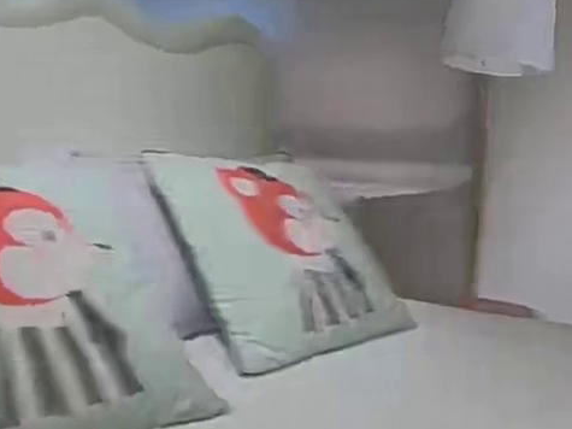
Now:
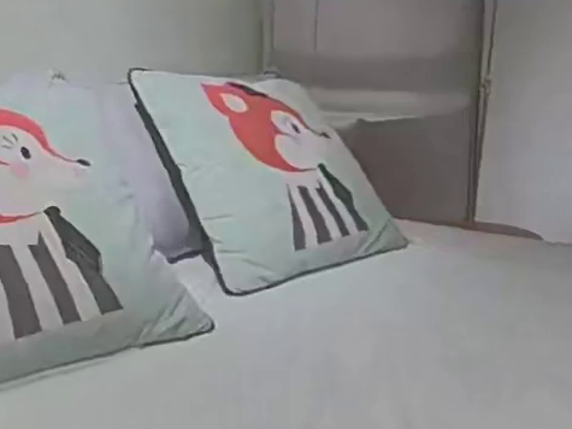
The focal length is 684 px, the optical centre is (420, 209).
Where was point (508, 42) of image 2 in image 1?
[508, 118]
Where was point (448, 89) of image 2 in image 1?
[450, 163]
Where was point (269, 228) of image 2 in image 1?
[280, 310]
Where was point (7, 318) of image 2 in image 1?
[34, 398]
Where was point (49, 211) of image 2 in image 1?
[73, 294]
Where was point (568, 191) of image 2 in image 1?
[569, 267]
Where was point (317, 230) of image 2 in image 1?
[326, 312]
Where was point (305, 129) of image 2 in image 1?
[313, 212]
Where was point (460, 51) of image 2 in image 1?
[461, 126]
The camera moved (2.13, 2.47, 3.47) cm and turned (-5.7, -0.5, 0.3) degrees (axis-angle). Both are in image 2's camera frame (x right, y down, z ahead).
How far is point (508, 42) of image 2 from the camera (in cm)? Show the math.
Same point in image 1: (508, 118)
Lens distortion: small
With the camera's turn undone = (508, 118) rotated by (5.7, 0.5, -0.3) degrees = (515, 47)
Shift in x = 515 - 508 = 7 px, too small to triangulate
Depth: about 288.9 cm
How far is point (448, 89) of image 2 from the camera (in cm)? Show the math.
Same point in image 1: (450, 163)
Lens distortion: small
With the camera's turn undone = (450, 163) rotated by (5.7, 0.5, -0.3) degrees = (456, 94)
Shift in x = 456 - 448 = 8 px, too small to triangulate
Depth: about 271.3 cm
